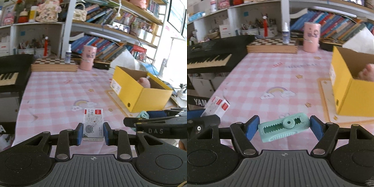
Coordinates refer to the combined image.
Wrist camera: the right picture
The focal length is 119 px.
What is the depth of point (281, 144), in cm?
27.4
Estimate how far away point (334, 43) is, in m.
0.59
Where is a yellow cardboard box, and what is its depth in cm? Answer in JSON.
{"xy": [367, 95], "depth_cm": 22.3}
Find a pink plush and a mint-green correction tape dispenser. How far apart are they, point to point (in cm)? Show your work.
Pink plush: at (370, 73), depth ≈ 30.4 cm
Mint-green correction tape dispenser: at (284, 129), depth ≈ 11.8 cm
Offset across the image ≈ 29.5 cm
Depth offset = 30.4 - 11.8 = 18.6 cm
Distance = √(offset across the image² + depth offset²) = √(29.5² + 18.6²) = 34.9 cm
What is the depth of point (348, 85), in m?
0.23
